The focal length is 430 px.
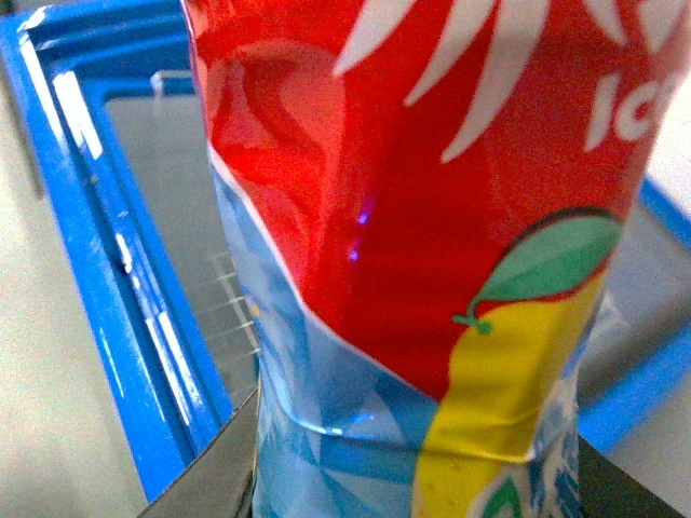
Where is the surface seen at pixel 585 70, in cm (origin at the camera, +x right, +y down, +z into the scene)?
(3.0, -2.4, 5.3)

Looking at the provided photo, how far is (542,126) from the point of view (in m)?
0.054

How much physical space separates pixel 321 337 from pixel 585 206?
0.040m

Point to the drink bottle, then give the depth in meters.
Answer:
[432, 216], 0.056 meters

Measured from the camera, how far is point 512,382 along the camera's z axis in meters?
0.063

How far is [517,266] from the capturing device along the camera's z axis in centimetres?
5.9

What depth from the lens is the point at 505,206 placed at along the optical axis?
5.6cm

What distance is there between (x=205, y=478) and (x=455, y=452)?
0.036m

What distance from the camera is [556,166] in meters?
0.056

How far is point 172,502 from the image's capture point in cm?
5.7

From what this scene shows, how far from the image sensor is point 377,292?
0.189 ft

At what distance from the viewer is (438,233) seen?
57 mm

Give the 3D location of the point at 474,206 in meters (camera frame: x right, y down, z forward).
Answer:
(0.017, -0.007, 0.056)

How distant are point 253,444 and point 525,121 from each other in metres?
0.061
